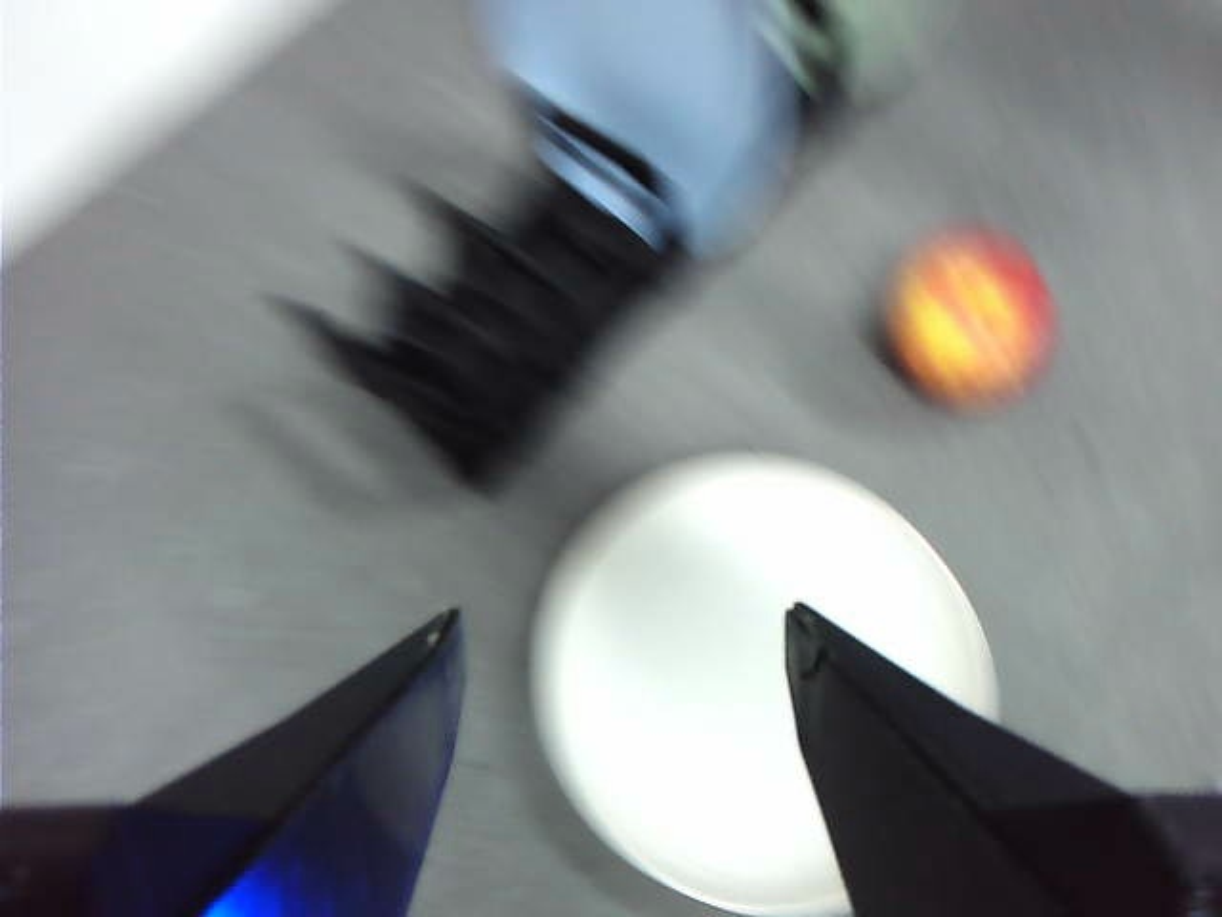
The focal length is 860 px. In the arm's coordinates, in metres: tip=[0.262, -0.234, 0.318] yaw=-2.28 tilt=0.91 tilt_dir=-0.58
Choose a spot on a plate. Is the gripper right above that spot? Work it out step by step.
Plate: pixel (764, 669)
Spot straight below the gripper: (736, 862)
Error right in the picture ≈ 0.019 m
Error up in the picture ≈ 0.085 m
Picture right, in the arm's axes = (cos(yaw), sin(yaw)) = (cos(-2.28), sin(-2.28)) = (-0.651, -0.759)
Picture up, in the arm's axes = (-sin(yaw), cos(yaw)) = (0.759, -0.651)
Move = error right × picture right + error up × picture up = 0.019 × (-0.651, -0.759) + 0.085 × (0.759, -0.651) = (0.052, -0.070) m
Goal = tip + move = (0.262, -0.234) + (0.052, -0.070) = (0.314, -0.304) m
Distance to move = √(0.052² + (-0.070)²) = 0.087 m
Lined up (within 0.02 m)? 0.087 ≥ 0.02, so no
